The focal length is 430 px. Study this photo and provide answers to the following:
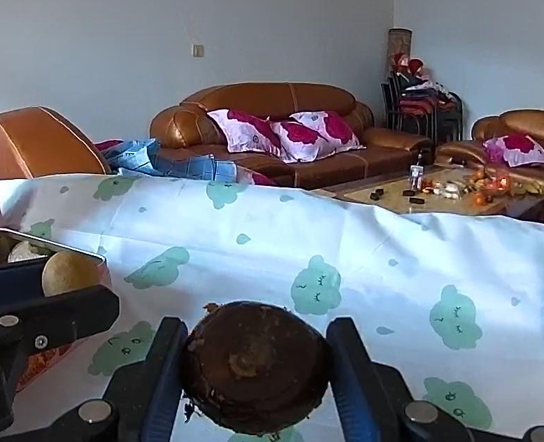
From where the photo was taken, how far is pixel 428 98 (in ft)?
12.321

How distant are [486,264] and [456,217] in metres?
0.063

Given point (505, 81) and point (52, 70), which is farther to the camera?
point (505, 81)

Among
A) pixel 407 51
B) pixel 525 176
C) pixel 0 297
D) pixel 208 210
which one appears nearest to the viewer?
pixel 0 297

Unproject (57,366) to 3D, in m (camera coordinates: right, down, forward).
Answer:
(-0.143, 0.098, 0.251)

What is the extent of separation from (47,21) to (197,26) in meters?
1.090

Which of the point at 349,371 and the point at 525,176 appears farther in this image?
the point at 525,176

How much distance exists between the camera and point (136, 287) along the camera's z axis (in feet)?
1.188

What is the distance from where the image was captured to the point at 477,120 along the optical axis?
143.78 inches

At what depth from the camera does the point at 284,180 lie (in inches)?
93.55

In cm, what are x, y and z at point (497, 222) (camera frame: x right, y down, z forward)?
(21.5, 0.1, 36.9)

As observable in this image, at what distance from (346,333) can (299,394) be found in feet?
0.067

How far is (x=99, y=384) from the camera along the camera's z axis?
241 millimetres

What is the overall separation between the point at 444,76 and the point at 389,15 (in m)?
0.929

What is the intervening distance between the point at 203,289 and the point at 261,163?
196.4 centimetres

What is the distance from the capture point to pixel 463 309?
329 mm

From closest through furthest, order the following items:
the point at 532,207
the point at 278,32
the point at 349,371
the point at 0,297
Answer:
the point at 349,371 → the point at 0,297 → the point at 532,207 → the point at 278,32

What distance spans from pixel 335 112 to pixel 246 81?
2.648 ft

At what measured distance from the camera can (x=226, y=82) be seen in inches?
121.76

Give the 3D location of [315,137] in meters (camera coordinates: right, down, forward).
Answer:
(0.294, -0.566, 2.873)

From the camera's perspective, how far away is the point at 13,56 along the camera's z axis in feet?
6.710

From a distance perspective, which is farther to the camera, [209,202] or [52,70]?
[52,70]

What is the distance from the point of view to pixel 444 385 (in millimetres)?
247
